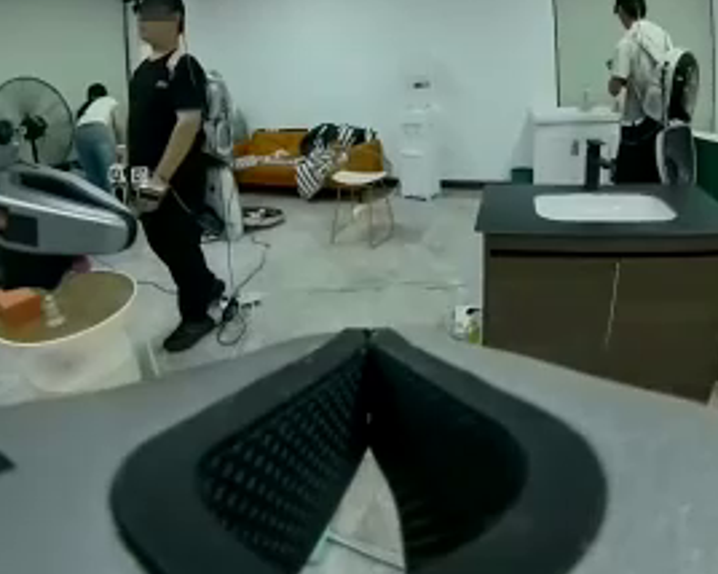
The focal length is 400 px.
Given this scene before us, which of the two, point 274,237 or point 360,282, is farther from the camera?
point 274,237

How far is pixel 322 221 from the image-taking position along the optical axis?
3536 mm

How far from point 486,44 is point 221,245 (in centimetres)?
303.4

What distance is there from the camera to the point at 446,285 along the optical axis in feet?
7.97

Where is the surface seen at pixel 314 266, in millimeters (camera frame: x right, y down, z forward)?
(-298, -129, 2787)

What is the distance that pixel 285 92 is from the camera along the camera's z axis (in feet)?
13.80

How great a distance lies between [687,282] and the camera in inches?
40.74

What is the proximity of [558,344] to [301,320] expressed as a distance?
133.2cm

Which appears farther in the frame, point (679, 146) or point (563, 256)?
point (679, 146)

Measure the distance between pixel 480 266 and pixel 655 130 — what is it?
134.5 centimetres

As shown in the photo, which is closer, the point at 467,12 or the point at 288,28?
the point at 467,12

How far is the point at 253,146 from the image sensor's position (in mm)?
4360

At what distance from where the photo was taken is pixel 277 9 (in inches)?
147.59

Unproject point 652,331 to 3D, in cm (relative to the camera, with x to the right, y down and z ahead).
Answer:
(89.2, 19.5, 114.6)

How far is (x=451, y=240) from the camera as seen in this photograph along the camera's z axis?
299.1 centimetres

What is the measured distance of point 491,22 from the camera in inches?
122.73

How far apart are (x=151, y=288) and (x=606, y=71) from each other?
419.9 centimetres

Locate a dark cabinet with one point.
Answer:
(604, 320)
